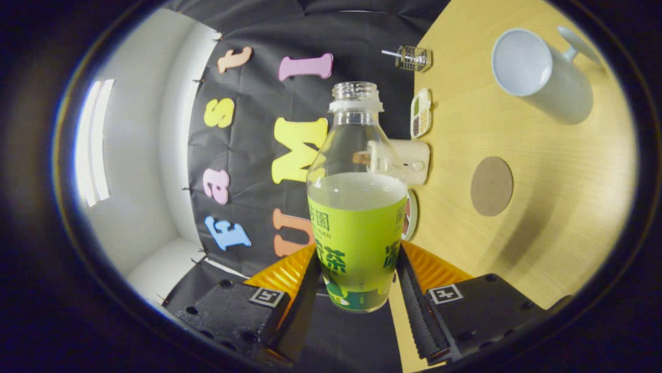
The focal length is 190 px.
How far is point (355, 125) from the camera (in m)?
0.110
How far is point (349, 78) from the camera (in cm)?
77.9
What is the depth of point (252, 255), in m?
0.922
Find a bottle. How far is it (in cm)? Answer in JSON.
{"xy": [358, 192], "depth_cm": 9.8}
